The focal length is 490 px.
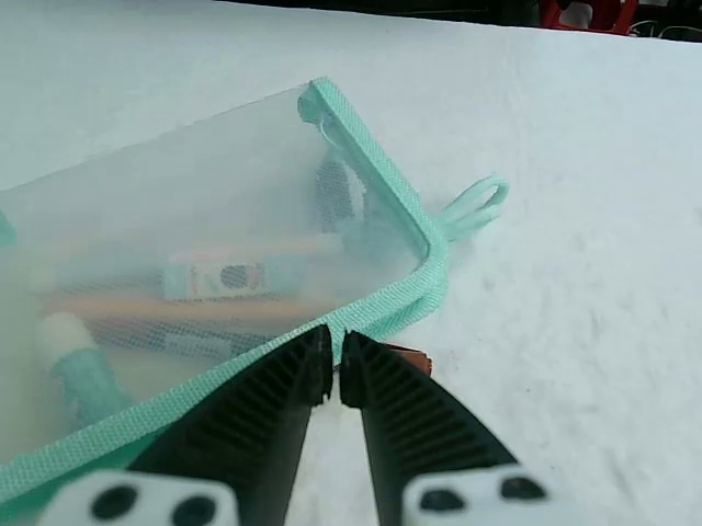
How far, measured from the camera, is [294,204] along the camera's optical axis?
24.4cm

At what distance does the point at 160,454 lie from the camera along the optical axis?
85mm

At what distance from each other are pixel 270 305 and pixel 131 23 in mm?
281

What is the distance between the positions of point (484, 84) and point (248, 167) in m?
0.178

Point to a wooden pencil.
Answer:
[165,310]

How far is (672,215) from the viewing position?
27.7 centimetres

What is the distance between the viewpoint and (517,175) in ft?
0.949

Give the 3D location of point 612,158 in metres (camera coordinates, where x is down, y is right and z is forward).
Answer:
(-0.064, 0.153, 0.304)

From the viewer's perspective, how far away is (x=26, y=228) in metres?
0.244

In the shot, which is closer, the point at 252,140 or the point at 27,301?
the point at 27,301

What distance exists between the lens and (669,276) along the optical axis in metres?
0.250

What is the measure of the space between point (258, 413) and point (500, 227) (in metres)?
0.196

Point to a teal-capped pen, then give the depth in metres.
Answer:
[82,372], 0.193 metres

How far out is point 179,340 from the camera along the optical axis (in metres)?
0.209

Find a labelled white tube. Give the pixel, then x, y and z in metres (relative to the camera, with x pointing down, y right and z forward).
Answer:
[219,275], at (0.006, -0.064, 0.222)

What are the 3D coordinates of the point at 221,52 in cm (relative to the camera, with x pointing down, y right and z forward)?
(-14.9, -10.0, 35.0)

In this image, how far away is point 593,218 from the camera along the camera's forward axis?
0.892 ft

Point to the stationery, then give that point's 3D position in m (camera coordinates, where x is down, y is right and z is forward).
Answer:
(197, 297), at (0.015, -0.074, 0.222)

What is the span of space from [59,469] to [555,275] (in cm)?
21.7

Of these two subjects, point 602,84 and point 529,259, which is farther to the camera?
point 602,84

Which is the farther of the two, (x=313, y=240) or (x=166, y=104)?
(x=166, y=104)
